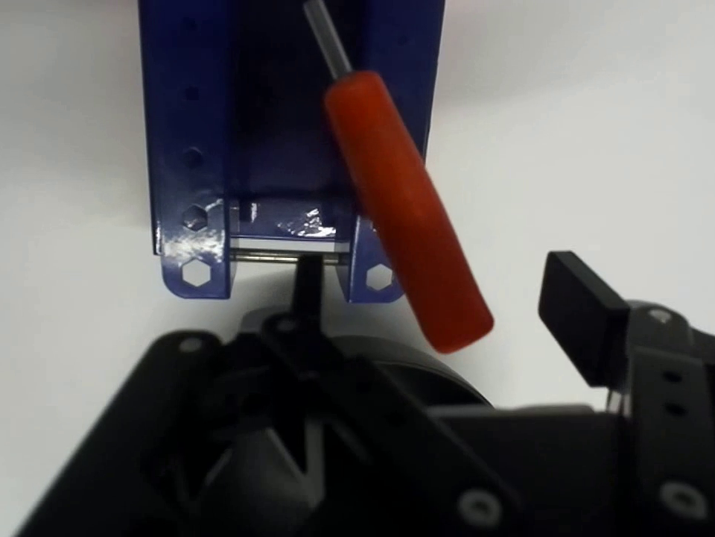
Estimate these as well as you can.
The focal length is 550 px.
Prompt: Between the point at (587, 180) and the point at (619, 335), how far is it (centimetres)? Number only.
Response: 19.1

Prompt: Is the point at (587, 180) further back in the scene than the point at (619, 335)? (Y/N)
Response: Y

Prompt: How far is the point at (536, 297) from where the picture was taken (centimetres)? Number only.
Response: 31.4

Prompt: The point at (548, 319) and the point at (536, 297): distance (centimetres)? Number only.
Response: 14.9

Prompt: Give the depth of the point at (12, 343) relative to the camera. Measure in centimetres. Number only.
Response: 30.4

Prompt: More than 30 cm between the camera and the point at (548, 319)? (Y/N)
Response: N

